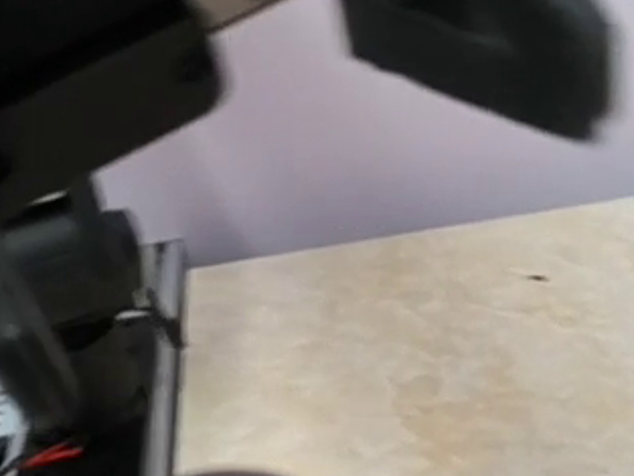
Compare the spot at (x=357, y=373) with the spot at (x=393, y=142): which one is closer to the camera?
That's the spot at (x=357, y=373).

Compare the spot at (x=7, y=152) with the spot at (x=134, y=262): which one is closer to the camera?
That's the spot at (x=7, y=152).

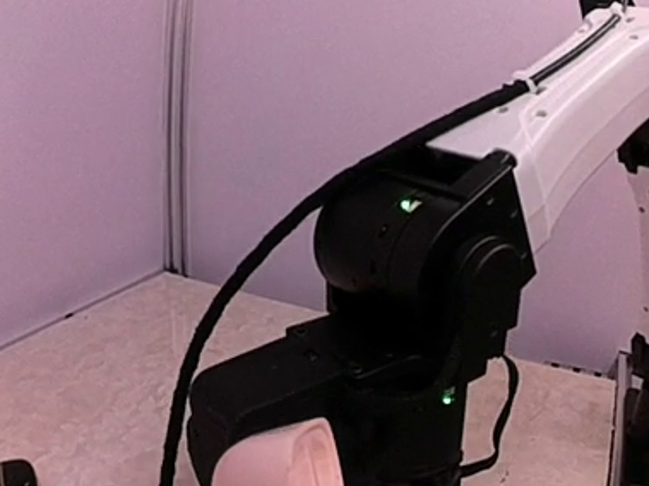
Compare the spot at (x=418, y=5) with the spot at (x=327, y=373): which one is closer to the camera?
That's the spot at (x=327, y=373).

Compare the spot at (x=274, y=139) with the spot at (x=569, y=310): which one is closer to the camera?
That's the spot at (x=569, y=310).

